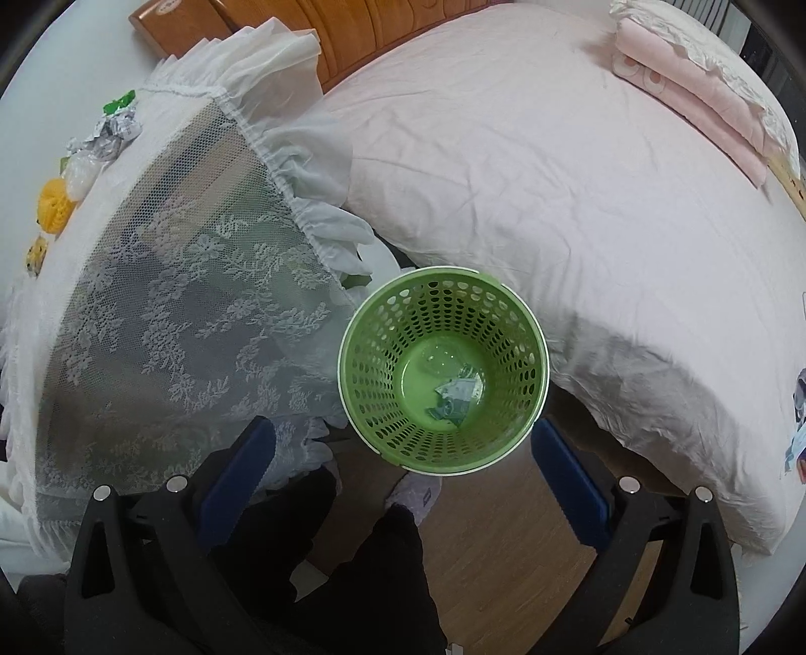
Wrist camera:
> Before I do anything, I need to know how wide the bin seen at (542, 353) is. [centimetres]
26.6
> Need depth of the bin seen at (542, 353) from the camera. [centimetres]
35.7
